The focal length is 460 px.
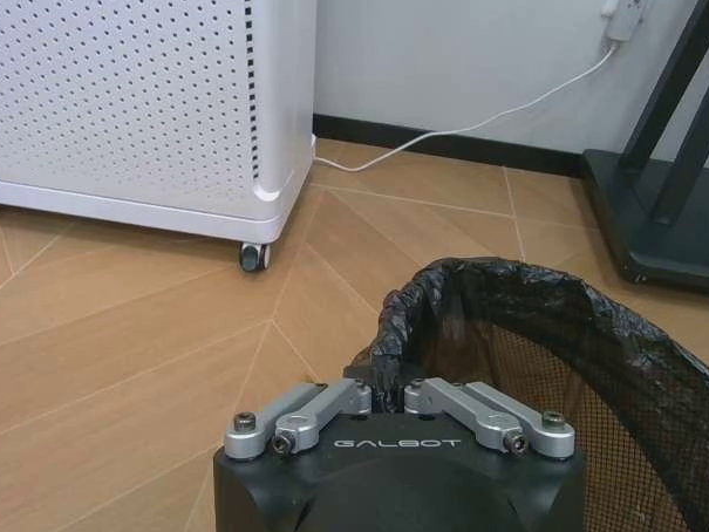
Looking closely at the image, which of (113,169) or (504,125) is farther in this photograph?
(504,125)

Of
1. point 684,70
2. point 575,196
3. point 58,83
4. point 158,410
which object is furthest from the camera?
point 575,196

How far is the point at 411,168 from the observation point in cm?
108.8

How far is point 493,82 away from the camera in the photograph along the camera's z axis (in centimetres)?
102.6

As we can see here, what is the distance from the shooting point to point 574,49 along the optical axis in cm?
95.8

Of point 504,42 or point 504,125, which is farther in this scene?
point 504,125

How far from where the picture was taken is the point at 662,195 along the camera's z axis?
0.798 meters

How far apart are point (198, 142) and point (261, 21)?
0.590 ft

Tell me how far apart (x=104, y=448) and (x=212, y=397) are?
0.405 ft

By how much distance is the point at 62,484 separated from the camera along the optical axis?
0.471 m

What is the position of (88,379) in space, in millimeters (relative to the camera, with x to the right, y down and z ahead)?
(-328, 140, 569)

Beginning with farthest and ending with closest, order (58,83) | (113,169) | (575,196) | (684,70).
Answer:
(575,196)
(684,70)
(113,169)
(58,83)

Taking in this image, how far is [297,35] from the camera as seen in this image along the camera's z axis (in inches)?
25.61

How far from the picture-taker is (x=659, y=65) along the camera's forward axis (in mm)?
948

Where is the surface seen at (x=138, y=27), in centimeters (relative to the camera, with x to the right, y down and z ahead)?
(-25.2, -27.9, 53.9)

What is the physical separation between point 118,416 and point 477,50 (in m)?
0.953

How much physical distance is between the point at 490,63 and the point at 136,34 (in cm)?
74.0

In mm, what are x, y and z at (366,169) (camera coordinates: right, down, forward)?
(27, -222, 1062)

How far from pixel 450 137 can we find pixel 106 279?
809 mm

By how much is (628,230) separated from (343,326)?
1.730 feet

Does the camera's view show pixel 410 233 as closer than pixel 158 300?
No

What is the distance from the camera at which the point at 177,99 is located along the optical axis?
58.6 cm

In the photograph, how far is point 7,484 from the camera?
0.466m
